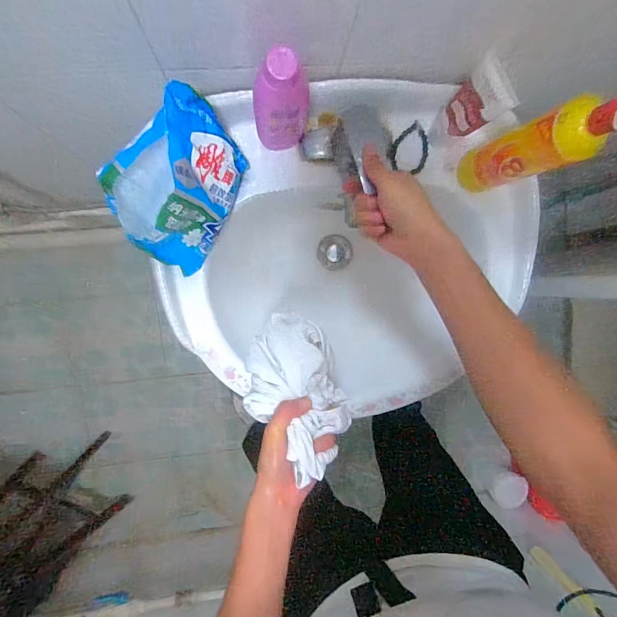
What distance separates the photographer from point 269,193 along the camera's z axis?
61.0 cm

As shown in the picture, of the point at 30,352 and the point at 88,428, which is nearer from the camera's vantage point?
the point at 30,352

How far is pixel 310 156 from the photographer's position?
52.9 centimetres

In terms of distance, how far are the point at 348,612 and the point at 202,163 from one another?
1.880 feet

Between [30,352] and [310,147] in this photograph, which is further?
[30,352]

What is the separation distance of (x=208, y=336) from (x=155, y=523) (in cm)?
117.9

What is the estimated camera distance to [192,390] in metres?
1.47

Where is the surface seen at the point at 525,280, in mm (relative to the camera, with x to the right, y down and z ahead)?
(329, -37, 569)

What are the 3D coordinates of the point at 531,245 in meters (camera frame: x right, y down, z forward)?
(0.328, -0.088, 0.558)

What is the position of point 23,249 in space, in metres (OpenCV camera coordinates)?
(-0.793, -0.156, 1.049)

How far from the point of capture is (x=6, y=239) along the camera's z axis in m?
0.99

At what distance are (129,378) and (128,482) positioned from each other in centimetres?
39.0

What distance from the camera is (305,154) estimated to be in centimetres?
52.9

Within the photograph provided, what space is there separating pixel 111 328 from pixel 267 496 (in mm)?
1123

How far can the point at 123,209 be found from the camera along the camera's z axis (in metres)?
0.43

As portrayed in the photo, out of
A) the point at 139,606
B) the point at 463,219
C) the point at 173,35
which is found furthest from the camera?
the point at 139,606

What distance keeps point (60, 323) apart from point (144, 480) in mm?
648

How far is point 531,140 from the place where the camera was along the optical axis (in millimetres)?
412

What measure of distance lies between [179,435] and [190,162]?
4.181 ft

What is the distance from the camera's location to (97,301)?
1.25m

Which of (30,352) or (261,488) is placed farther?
(30,352)

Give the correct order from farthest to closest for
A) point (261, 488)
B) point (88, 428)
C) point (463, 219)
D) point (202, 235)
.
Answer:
point (88, 428) > point (463, 219) > point (202, 235) > point (261, 488)

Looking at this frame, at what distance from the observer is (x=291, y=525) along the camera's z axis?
15.04 inches
